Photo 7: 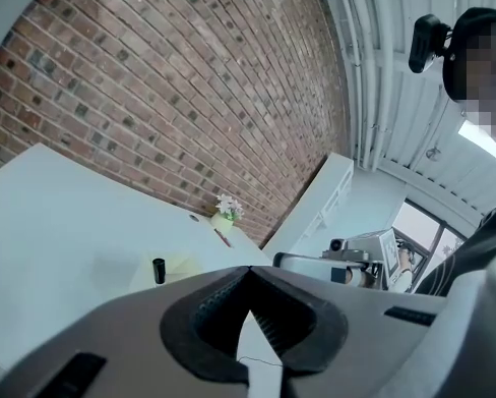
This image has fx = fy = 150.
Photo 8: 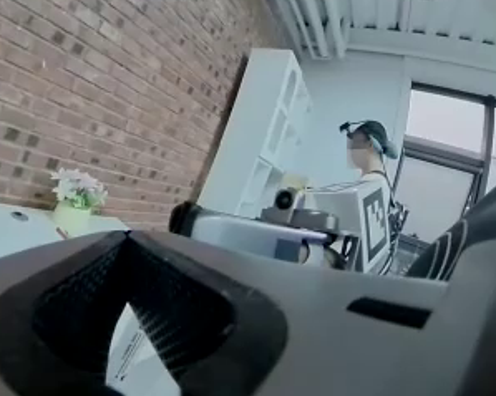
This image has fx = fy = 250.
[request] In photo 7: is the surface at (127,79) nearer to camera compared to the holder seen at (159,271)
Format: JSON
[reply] {"value": false}
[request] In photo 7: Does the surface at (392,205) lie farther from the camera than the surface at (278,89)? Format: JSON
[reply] {"value": true}
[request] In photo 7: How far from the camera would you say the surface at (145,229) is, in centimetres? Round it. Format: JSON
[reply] {"value_cm": 44}
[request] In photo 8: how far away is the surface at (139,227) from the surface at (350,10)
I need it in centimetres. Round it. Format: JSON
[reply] {"value_cm": 267}
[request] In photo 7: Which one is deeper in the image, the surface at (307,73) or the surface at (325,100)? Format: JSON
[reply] {"value": "surface at (325,100)"}
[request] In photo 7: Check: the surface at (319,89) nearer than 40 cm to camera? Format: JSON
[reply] {"value": false}
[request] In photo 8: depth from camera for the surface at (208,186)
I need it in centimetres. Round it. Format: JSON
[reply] {"value_cm": 150}
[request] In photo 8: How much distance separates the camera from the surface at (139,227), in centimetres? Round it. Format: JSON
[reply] {"value_cm": 127}
